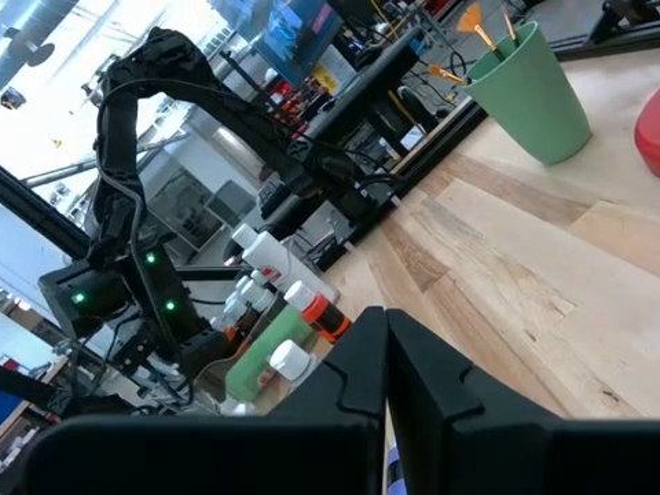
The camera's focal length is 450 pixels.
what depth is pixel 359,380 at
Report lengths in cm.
around 6.9 cm
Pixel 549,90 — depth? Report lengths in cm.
around 40.7 cm
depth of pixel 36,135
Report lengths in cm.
around 431.0 cm
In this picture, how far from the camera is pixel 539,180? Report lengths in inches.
around 18.0 in
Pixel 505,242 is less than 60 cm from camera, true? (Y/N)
Y
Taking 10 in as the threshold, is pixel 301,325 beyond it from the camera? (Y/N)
Y
